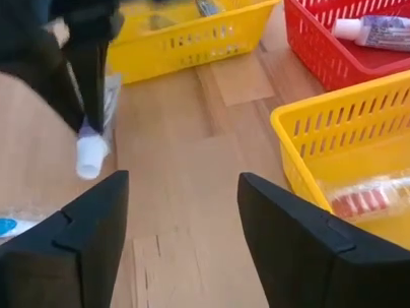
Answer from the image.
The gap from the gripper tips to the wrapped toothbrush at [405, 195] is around 14.7 cm.
